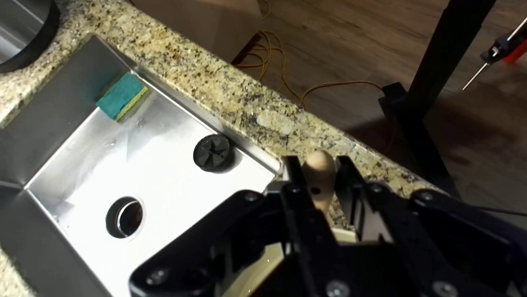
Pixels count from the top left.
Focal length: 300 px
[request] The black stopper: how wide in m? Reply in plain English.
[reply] Roughly 0.088 meters.
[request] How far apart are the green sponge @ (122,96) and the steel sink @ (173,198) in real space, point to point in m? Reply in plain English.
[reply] approx 0.288 meters
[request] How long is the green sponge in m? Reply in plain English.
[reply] My estimate is 0.112 meters.
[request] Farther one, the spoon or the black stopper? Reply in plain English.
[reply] The black stopper, by depth.
